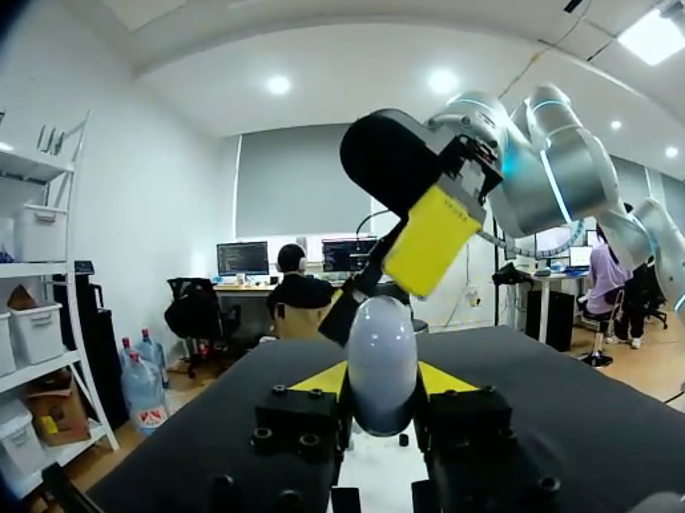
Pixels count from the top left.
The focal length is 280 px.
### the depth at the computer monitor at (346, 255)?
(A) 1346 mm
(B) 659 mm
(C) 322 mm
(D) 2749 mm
D

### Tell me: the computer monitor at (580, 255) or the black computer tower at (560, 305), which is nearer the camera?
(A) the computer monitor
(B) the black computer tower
B

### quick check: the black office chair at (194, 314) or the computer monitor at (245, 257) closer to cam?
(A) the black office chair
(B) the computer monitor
A

